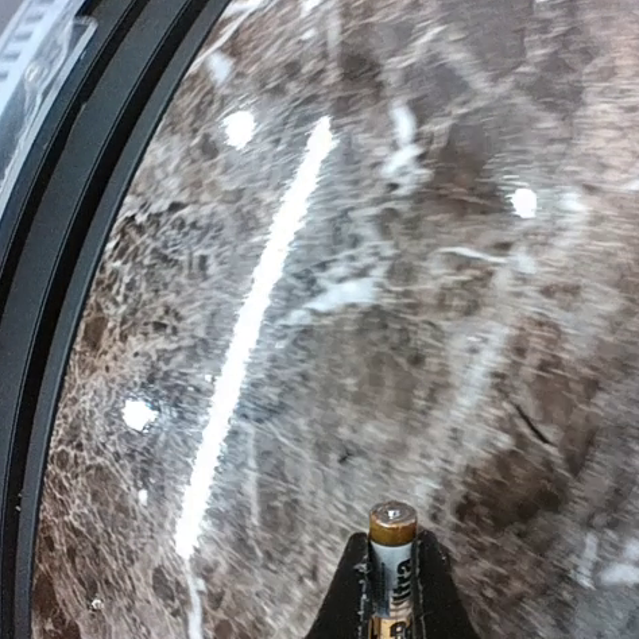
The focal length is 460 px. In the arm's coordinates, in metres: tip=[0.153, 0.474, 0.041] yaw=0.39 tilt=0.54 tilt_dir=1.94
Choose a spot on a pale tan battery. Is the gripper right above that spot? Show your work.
Pale tan battery: at (391, 518)
Spot straight below the gripper: (390, 551)
Error right in the image ≈ 0.000 m
Error up in the image ≈ 0.012 m
Image right, in the arm's axes = (cos(yaw), sin(yaw)) = (cos(0.39), sin(0.39)) = (0.925, 0.380)
Image up, in the arm's axes = (-sin(yaw), cos(yaw)) = (-0.380, 0.925)
Move = error right × image right + error up × image up = 0.000 × (0.925, 0.380) + 0.012 × (-0.380, 0.925) = (-0.005, 0.011) m
Goal = tip + move = (0.153, 0.474) + (-0.005, 0.011) = (0.148, 0.485) m
Distance to move = √((-0.005)² + 0.011²) = 0.012 m
Lined up (within 0.02 m)? 0.012 < 0.02, so yes
